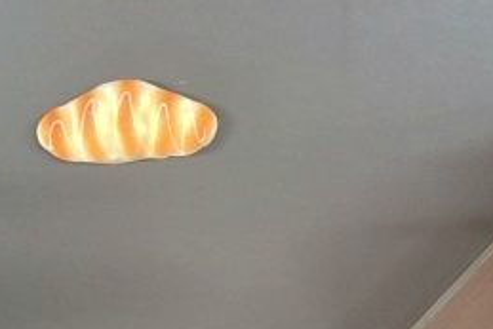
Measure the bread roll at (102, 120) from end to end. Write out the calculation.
Physical size ~ 13.2 cm
Opposite edges: (40, 120), (217, 120)
Size in pixels = 217 - 40 = 177 px
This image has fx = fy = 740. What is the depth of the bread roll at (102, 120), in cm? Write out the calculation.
Distance = focal length * physical size / size in pixels = 740 * 13.2 / 177 = 55.2 cm
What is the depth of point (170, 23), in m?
0.560
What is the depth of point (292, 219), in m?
0.583
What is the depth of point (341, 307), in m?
0.594
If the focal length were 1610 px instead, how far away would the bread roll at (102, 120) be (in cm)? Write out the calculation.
Distance = focal length * physical size / size in pixels = 1610 * 13.2 / 177 = 120.1 cm
